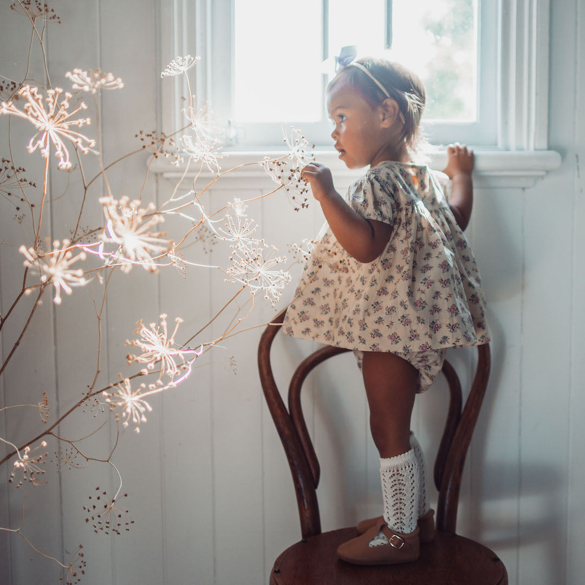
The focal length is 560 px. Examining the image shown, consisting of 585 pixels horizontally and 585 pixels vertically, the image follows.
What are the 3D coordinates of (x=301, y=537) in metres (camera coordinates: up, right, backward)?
(-0.50, 0.02, -1.15)

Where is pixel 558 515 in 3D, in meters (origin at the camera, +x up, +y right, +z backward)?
(-0.49, 0.59, -1.23)

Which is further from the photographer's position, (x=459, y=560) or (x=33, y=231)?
(x=33, y=231)

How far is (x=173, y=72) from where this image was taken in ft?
2.91

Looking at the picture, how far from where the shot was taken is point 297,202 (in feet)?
3.69

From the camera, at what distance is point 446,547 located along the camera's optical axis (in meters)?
1.00

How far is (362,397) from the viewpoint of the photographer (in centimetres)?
121

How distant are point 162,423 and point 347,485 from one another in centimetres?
43

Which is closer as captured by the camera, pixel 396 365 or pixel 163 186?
pixel 396 365

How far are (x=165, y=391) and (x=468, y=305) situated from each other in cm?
66

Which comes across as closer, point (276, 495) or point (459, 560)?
point (459, 560)

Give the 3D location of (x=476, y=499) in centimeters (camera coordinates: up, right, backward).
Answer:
(-46, 41, -123)

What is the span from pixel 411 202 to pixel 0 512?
3.56 ft

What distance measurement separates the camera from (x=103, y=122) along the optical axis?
116 cm

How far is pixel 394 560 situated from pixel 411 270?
49 centimetres

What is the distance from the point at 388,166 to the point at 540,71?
0.45m

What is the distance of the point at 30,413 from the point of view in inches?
47.4

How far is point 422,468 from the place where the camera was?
1056mm

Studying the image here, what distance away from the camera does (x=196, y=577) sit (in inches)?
48.7

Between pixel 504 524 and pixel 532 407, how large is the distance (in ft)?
0.88

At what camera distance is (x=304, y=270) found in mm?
1045
